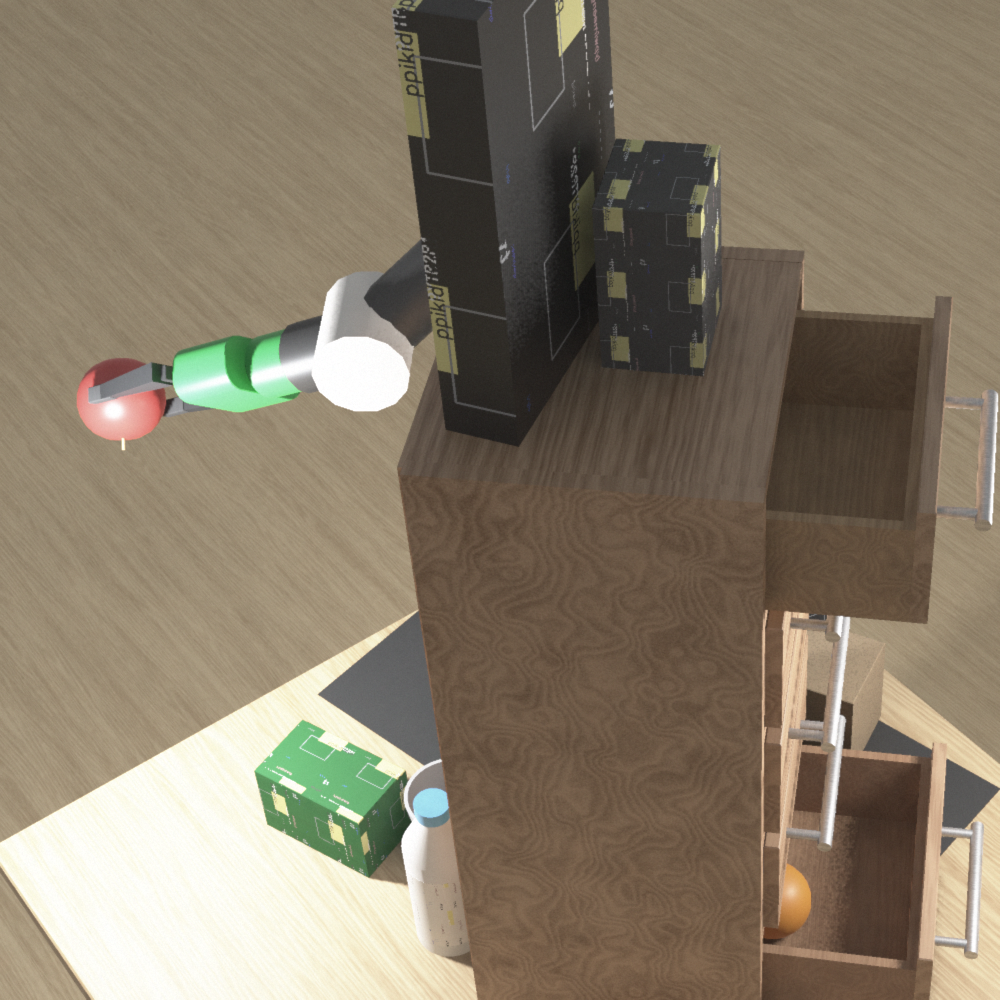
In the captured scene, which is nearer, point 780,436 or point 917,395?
point 917,395

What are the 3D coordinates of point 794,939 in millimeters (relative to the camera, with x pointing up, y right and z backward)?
(-367, 246, -1768)

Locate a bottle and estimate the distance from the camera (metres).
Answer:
(435, 876), 1.729 metres

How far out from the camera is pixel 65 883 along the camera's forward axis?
6.218 ft

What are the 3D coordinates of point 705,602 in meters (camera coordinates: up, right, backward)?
(-0.067, 0.134, -1.378)

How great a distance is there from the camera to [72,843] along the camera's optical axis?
1.928 metres

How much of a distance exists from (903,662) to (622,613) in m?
1.698

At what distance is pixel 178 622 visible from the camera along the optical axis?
10.472ft

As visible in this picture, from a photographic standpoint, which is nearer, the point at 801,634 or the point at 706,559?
the point at 706,559

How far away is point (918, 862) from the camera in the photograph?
171.8cm

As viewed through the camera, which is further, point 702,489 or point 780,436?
point 780,436

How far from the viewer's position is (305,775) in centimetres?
186.4

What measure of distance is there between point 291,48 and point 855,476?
3.120 metres

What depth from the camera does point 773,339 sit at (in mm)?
1424

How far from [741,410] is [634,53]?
9.901ft

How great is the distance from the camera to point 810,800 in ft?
6.081

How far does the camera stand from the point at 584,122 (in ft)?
4.397

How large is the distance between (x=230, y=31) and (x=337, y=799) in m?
2.931
